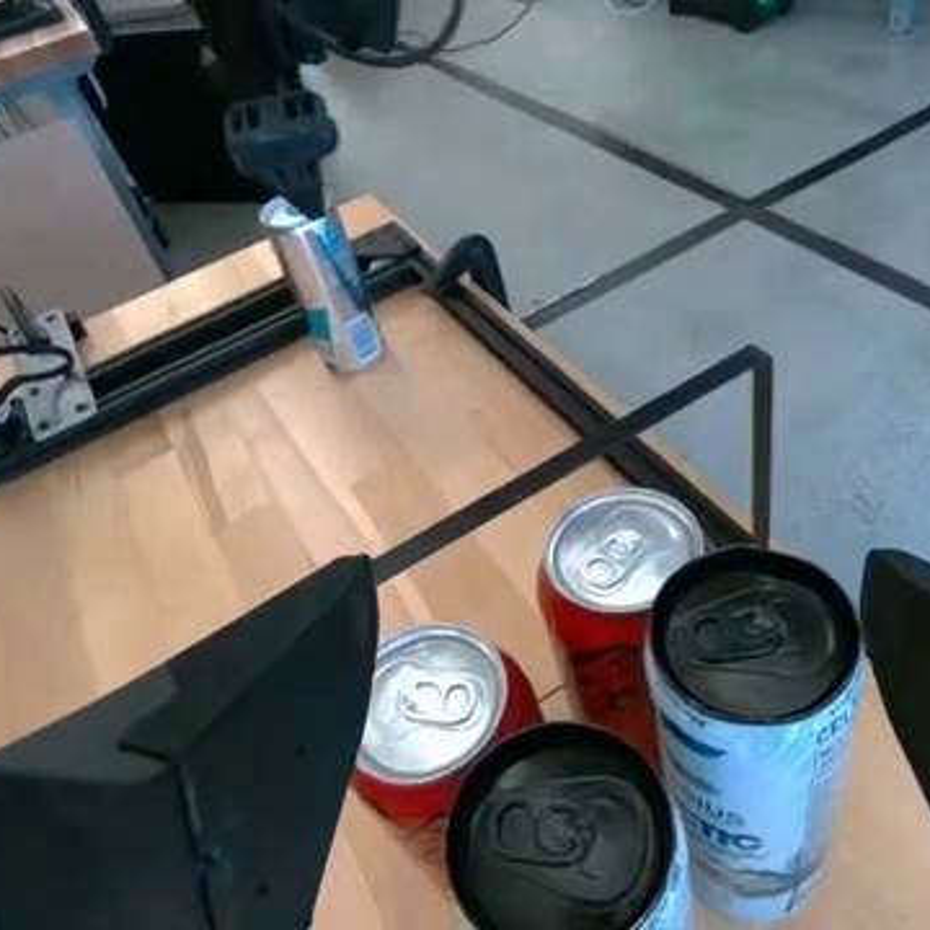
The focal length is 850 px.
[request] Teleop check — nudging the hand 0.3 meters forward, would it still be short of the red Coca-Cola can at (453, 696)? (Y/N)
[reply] N.
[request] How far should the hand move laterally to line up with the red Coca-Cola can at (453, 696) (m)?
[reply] left: 0.039
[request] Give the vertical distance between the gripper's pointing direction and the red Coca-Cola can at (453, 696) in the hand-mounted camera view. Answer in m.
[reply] down: 0.103
